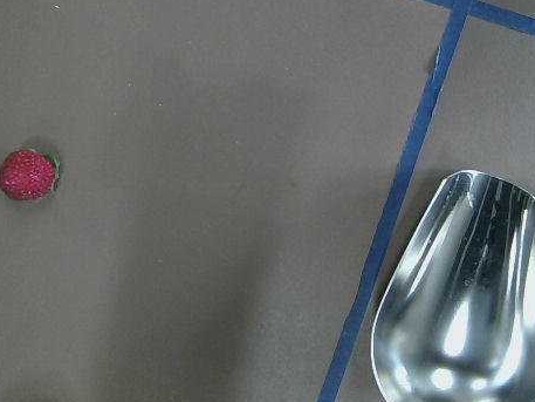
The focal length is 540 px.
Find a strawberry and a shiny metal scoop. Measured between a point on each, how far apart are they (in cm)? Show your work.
Strawberry: pixel (28, 172), depth ~ 32.3 cm
Shiny metal scoop: pixel (463, 336), depth ~ 31.2 cm
Gap in the image plane ~ 27.2 cm
Depth gap = 32.3 - 31.2 = 1.1 cm
Distance = sqrt(gap in the image plane**2 + depth gap**2) = sqrt(27.2**2 + 1.1**2) = 27.2 cm
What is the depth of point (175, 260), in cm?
34.2
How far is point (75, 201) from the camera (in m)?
0.34
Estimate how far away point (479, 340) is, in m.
0.31
